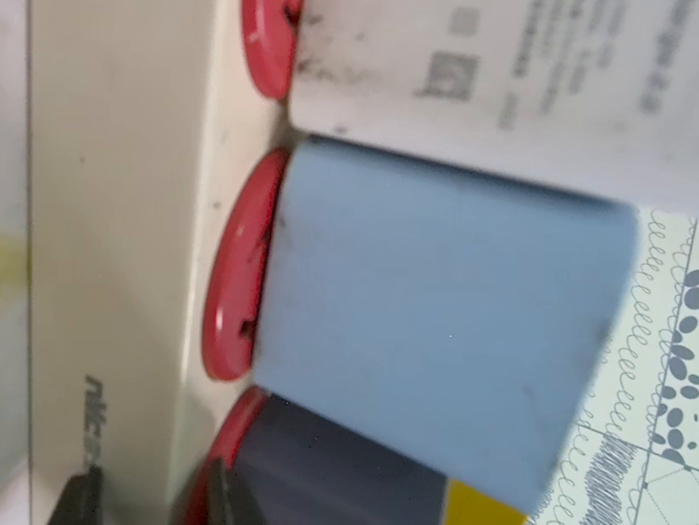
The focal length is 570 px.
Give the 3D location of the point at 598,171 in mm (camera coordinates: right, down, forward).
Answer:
(24, -10, 71)

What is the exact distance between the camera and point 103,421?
85 millimetres

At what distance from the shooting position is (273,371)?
0.316 feet

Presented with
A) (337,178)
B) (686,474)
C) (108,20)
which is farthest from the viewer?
(686,474)

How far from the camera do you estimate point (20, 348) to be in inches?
3.23

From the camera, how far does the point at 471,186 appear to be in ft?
0.26

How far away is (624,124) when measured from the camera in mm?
68

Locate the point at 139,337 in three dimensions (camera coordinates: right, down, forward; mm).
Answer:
(-29, 10, 77)

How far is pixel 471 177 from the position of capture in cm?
8.1

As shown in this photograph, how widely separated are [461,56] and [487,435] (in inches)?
1.93

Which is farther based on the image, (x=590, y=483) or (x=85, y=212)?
(x=590, y=483)

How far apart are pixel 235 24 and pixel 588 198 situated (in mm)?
46

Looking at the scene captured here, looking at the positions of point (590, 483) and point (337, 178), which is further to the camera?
point (590, 483)

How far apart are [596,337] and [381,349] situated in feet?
0.08

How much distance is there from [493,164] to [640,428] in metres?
0.71

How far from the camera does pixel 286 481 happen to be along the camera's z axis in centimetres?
10.6

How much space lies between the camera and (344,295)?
0.289 ft

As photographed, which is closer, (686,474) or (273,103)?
(273,103)

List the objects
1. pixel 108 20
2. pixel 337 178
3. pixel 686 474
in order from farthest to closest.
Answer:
pixel 686 474
pixel 337 178
pixel 108 20

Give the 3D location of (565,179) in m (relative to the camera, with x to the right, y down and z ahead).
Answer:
(0.022, -0.009, 0.073)

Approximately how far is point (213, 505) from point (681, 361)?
0.72 meters

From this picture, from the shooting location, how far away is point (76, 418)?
86 mm

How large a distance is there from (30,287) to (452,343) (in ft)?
0.20
